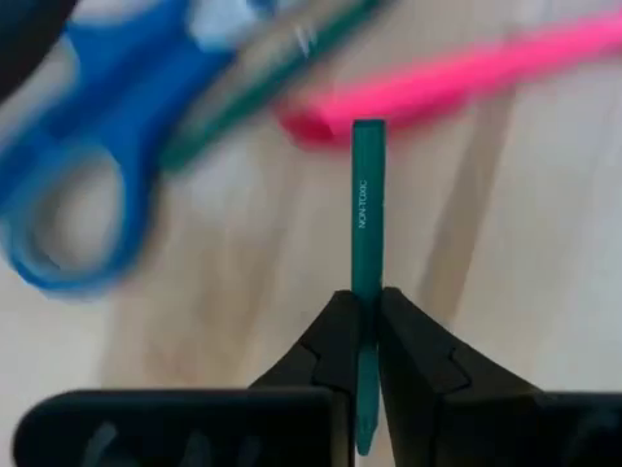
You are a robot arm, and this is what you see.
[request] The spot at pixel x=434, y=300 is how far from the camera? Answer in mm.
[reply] 128 mm
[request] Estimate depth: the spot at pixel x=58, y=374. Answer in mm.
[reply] 141 mm
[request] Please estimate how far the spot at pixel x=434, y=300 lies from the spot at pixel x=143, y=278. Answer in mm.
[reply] 92 mm
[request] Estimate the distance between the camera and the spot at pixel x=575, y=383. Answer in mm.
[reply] 128 mm
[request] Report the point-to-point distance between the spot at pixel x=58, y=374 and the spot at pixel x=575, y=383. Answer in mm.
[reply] 168 mm
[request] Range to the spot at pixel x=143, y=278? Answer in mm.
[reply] 135 mm
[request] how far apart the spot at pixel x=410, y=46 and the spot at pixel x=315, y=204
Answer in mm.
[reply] 54 mm
